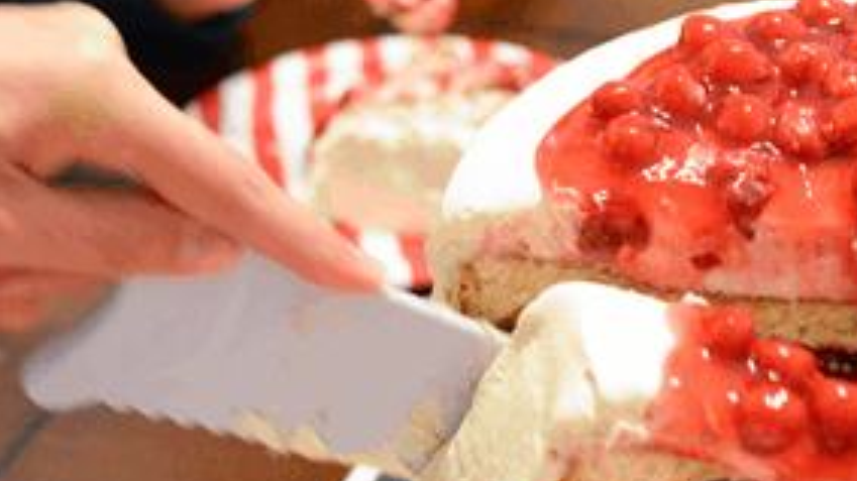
1. Work out how far the serving knife is from the camera's viewpoint. Use mm. Digits only.
552
2. what is distance between the serving knife at (x=237, y=358) and the spot at pixel (x=813, y=470)
Use mm. Digits only.
151
3. Work out how far the red striped paper plate at (x=313, y=101) is from the camera's viewpoint. Use mm. Digits only.
816
4. Depth of the spot at pixel (x=19, y=110) from the viewer in mm? Digits only.
490
5. Tell me the distance between the camera and the spot at pixel (x=646, y=331). Use mm. Digits only.
528
6. Estimate the distance between the camera and the spot at pixel (x=813, y=470). Use mm. Digits only.
528
7. Looking at this photo, what's the depth of the spot at pixel (x=643, y=210) in mm? Digits only.
553
